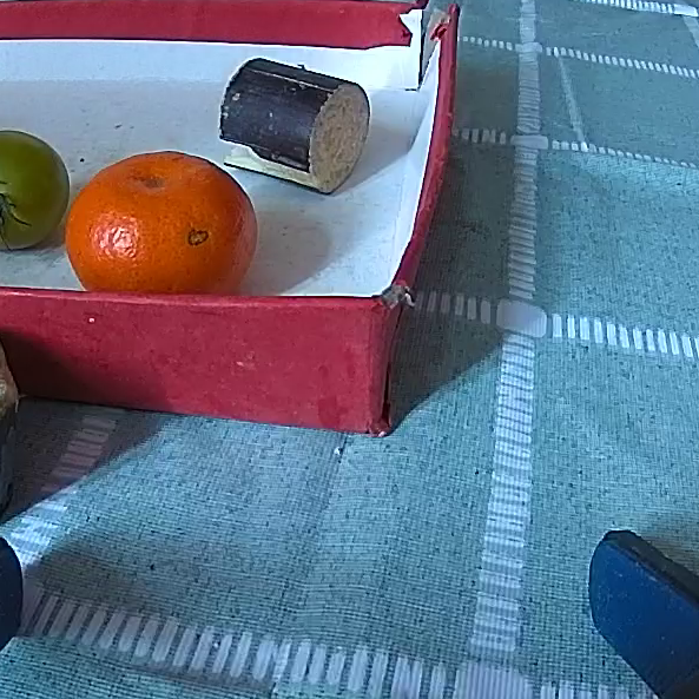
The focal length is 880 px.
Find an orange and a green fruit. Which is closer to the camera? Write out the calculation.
Orange: pixel (169, 224), depth ≈ 19.8 cm
Green fruit: pixel (5, 180), depth ≈ 22.5 cm
Comparison: 19.8 < 22.5
Closer to the camera: orange
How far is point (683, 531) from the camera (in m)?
0.164
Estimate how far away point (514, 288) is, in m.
0.230
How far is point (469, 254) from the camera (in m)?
0.243
